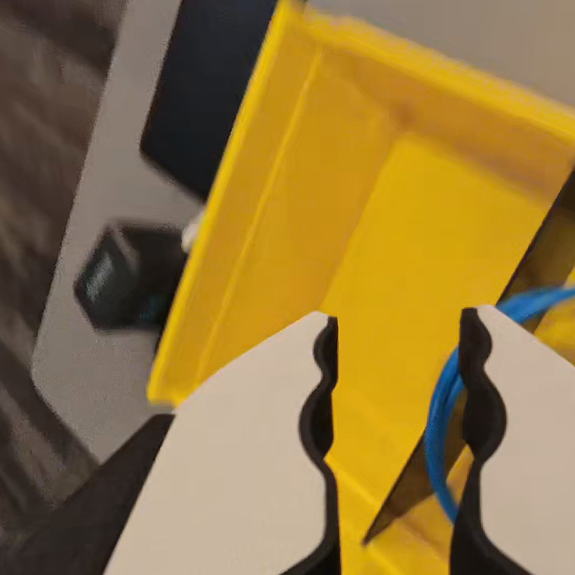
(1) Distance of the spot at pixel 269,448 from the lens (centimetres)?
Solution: Roughly 8.7 cm.
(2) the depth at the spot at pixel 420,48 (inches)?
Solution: That's 13.1 in.
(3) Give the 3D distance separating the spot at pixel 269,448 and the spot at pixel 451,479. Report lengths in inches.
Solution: About 9.7 in apart.
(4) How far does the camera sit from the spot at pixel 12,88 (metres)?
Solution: The depth is 2.202 m.
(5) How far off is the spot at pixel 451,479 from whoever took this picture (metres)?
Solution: That's 0.297 m.
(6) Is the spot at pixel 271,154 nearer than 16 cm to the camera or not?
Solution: No.
